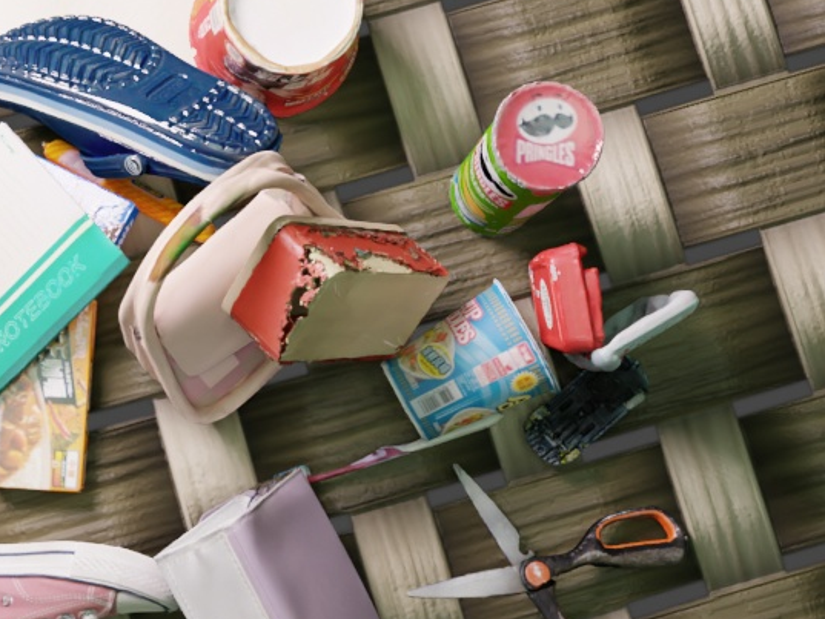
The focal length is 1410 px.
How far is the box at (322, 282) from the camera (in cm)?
99.6
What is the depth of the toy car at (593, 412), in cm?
109.2
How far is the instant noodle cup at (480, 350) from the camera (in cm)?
107.2
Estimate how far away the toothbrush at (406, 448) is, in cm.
110.2
